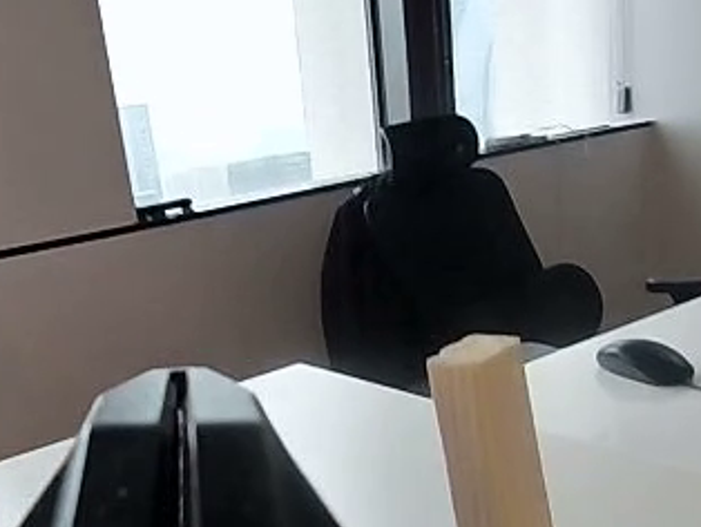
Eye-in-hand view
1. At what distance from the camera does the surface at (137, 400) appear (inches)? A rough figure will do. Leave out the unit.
3
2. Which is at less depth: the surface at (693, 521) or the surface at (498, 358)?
surface at (498, 358)
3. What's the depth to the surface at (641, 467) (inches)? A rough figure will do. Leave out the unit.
25
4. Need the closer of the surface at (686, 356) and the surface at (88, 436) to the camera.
surface at (88, 436)
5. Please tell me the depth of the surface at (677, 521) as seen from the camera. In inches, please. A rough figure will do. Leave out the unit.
21
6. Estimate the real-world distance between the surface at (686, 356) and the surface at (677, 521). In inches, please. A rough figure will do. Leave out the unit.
15
